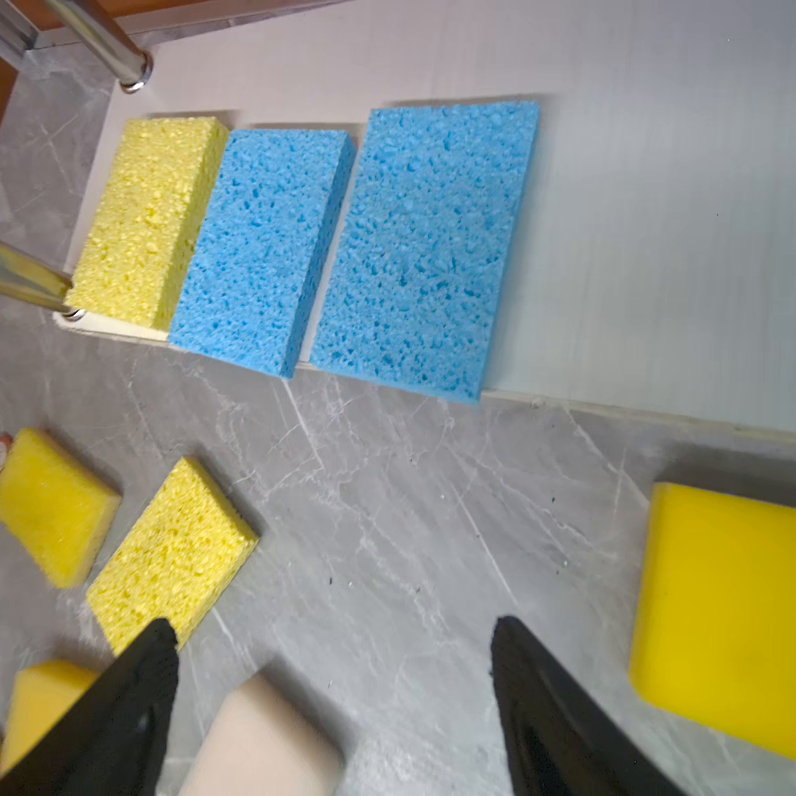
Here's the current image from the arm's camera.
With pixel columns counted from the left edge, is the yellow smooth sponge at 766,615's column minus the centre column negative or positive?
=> Positive.
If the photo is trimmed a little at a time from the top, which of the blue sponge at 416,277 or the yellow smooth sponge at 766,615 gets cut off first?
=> The blue sponge.
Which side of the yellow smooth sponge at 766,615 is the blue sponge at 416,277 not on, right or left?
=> Right.
